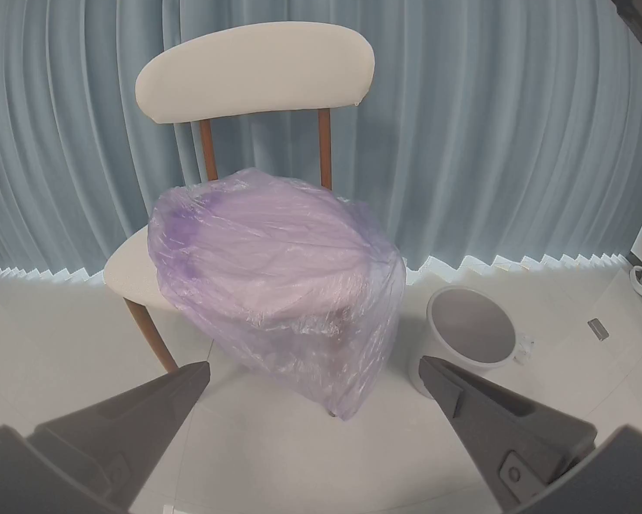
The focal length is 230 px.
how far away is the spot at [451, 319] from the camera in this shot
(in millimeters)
564 millimeters
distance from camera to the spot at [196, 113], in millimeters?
361 millimeters
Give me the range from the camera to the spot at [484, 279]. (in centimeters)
86.6 centimeters
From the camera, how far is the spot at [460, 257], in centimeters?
85.6 centimeters
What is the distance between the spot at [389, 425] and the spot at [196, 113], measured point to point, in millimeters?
815 millimeters
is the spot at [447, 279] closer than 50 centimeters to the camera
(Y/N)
N
